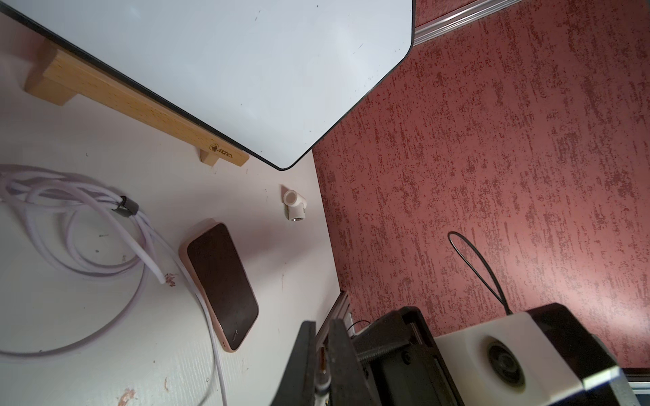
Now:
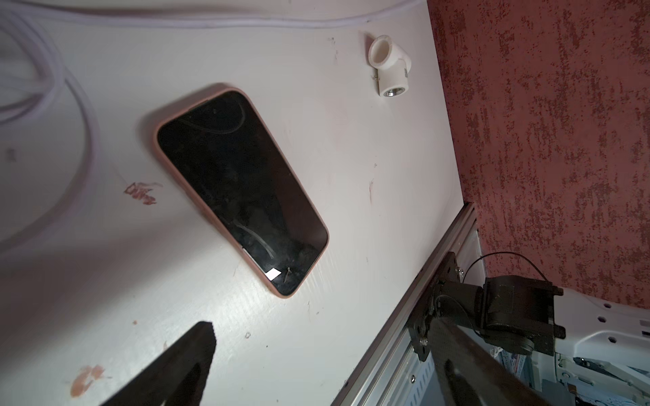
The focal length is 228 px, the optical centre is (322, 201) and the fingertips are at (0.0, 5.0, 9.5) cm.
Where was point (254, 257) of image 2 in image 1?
[219, 322]
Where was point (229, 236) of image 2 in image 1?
[209, 307]
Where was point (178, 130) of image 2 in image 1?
[195, 245]
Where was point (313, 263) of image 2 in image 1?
[249, 329]
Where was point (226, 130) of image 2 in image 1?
[215, 245]
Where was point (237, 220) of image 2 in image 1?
[214, 297]
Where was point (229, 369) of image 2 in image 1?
[194, 404]
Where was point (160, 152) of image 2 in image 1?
[187, 258]
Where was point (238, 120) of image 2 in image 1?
[221, 239]
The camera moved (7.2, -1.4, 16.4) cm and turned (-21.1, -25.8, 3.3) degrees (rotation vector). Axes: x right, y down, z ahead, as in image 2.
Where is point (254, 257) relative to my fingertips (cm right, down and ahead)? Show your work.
Same point in image 1: (219, 322)
Lens distortion: small
With the camera's turn undone = (219, 322) rotated by (21.1, 25.8, -3.3) degrees = (337, 224)
Shift in x = 337 - 254 = 83 px
Pixels from centre = 337 - 322 = 15 px
Depth = (focal length * move right - pixels from centre * move ahead) / shift = (228 * 7.2 - 15 * 16.4) / 83 = (1641.6 - 246) / 83 = 1395.6 / 83 = 16.8 cm
Right of the camera ≈ -5.0 cm
Down from the camera ≈ 3.9 cm
Offset = (right, down, depth) - fingertips = (-5.0, 3.9, 16.8) - (0.0, 5.0, 9.5) = (-5.0, -1.1, 7.3) cm
Would the fingertips close on that exact spot? no
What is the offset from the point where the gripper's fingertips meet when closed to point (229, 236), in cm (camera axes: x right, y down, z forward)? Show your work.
Same point in image 1: (209, 307)
Lens distortion: small
With the camera's turn undone = (209, 307) rotated by (21.1, 25.8, -3.3) degrees = (328, 212)
Shift in x = 328 - 229 = 99 px
Pixels from centre = 328 - 322 = 6 px
Depth = (focal length * move right - pixels from centre * move ahead) / shift = (228 * 7.2 - 6 * 16.4) / 99 = (1641.6 - 98.4) / 99 = 1543.2 / 99 = 15.6 cm
Right of the camera = (x - centre x) * depth / focal length = (229 - 322) * 15.6 / 228 = -6.4 cm
Down from the camera = (y - centre y) * depth / focal length = (236 - 201) * 15.6 / 228 = 2.4 cm
Offset = (right, down, depth) - fingertips = (-6.4, 2.4, 15.6) - (0.0, 5.0, 9.5) = (-6.4, -2.6, 6.1) cm
Would the fingertips close on that exact spot? no
